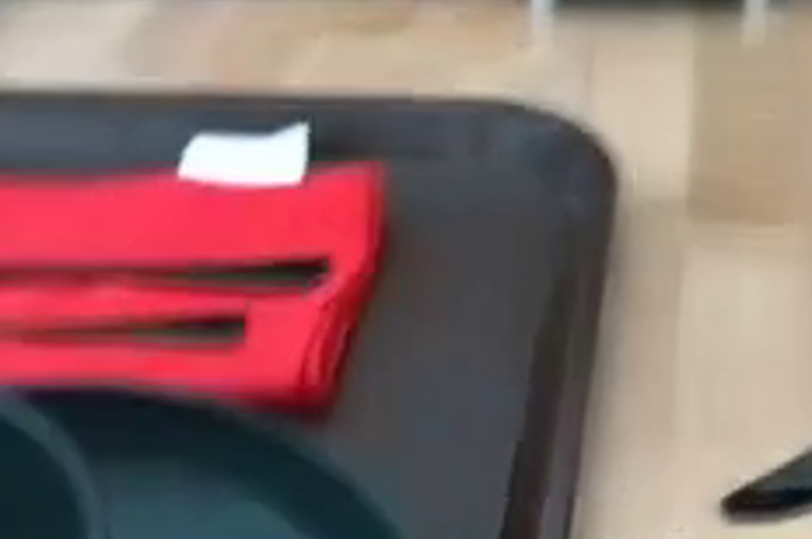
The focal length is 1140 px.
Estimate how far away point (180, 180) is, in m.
0.432
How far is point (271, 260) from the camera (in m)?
0.398
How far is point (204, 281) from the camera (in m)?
0.394
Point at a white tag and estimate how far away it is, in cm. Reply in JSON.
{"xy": [239, 155], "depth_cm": 43.6}
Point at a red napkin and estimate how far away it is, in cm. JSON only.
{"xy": [106, 218], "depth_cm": 42.3}
